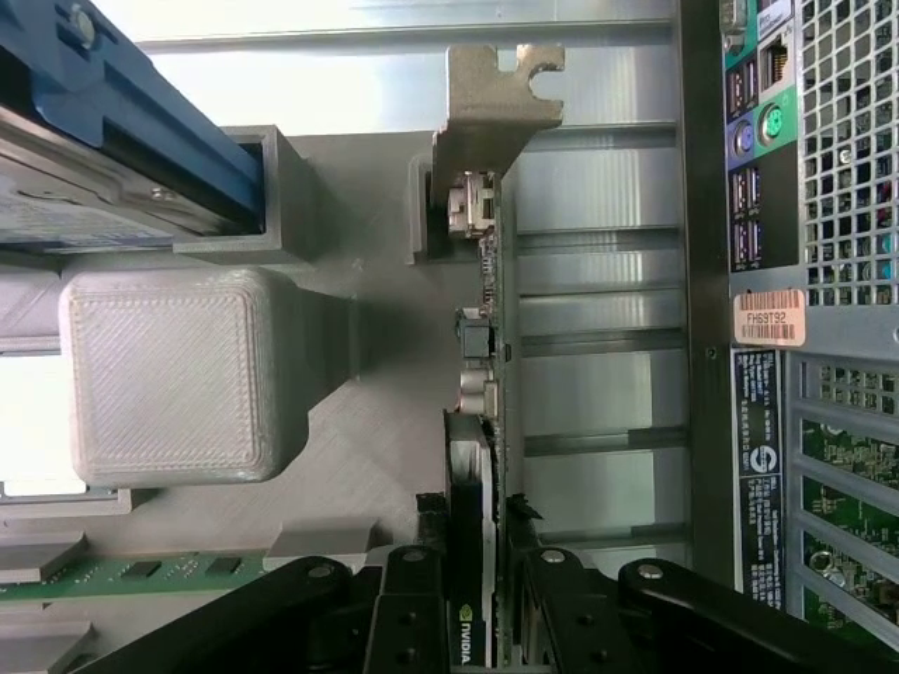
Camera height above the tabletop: 21.4 cm
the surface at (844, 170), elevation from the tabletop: 7.4 cm
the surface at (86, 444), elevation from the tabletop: 14.2 cm
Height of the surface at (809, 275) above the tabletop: 6.1 cm
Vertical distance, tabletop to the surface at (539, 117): 12.3 cm
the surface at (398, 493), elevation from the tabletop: 0.0 cm
